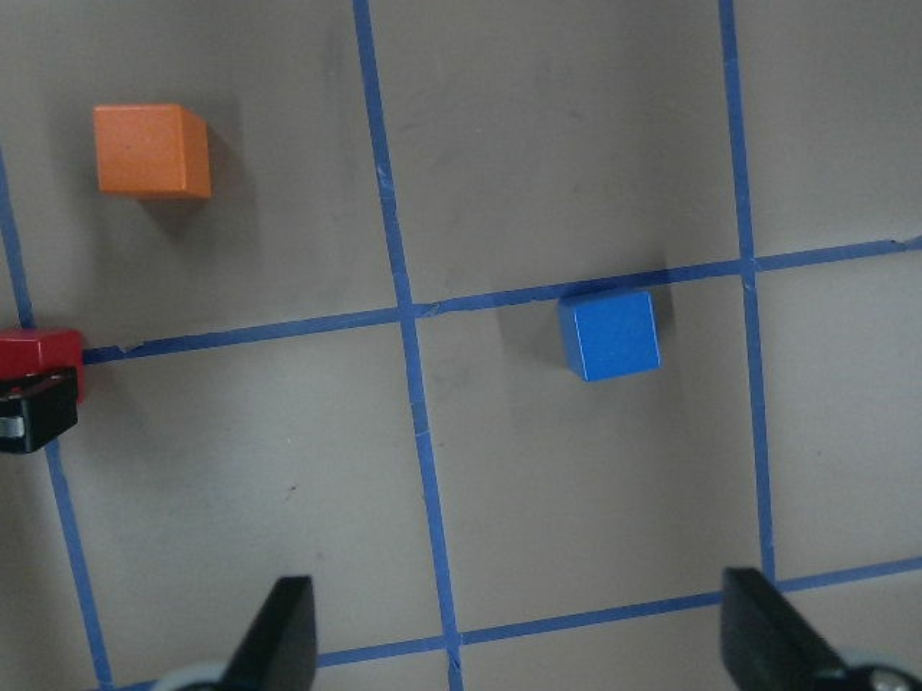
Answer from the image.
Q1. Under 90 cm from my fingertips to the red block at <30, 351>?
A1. yes

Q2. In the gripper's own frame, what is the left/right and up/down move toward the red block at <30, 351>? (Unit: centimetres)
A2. To line the gripper up with the red block at <30, 351> in its own frame, it should move 26.6 cm left and 3.3 cm up.

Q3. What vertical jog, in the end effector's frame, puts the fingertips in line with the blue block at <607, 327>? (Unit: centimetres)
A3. In the tool frame, the blue block at <607, 327>'s up/down displacement from the approach line is 4.6 cm up.

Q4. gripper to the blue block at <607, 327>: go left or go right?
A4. In this image, the blue block at <607, 327> sits on the gripper's right.

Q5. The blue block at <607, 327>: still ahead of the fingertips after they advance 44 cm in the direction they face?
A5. no

